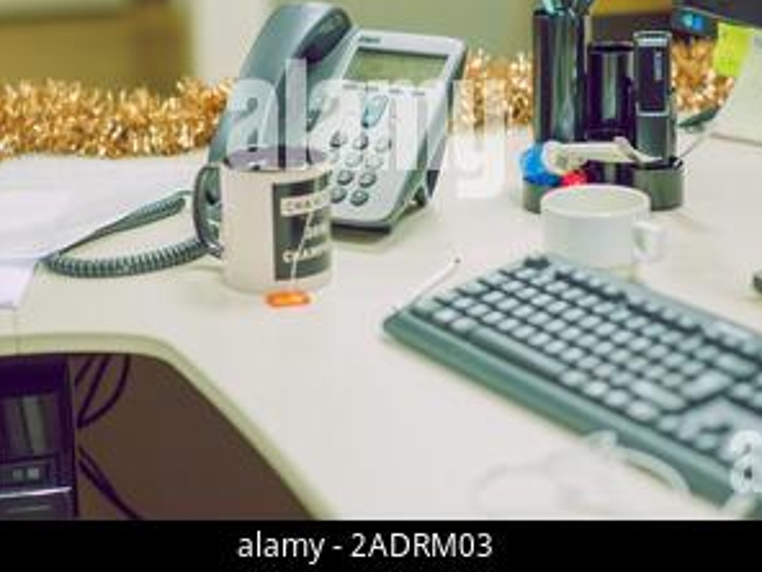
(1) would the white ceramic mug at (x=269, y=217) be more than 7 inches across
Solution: Nope
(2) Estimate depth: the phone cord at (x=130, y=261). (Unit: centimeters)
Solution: Approximately 166 centimeters
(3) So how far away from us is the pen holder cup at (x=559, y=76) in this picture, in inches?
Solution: Approximately 71 inches
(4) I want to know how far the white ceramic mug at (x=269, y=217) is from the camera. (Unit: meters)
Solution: Approximately 1.60 meters
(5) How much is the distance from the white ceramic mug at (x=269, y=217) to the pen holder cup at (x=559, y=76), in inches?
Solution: Approximately 12 inches
